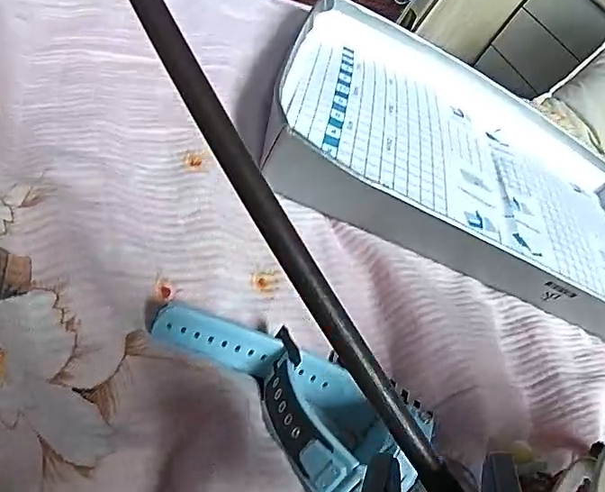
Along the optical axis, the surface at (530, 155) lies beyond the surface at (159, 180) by 23 cm.
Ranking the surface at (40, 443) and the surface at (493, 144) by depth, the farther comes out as the surface at (493, 144).
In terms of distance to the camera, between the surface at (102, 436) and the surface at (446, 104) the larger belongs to the surface at (446, 104).
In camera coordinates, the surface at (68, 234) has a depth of 20 cm.
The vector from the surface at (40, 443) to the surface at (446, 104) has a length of 41 cm.
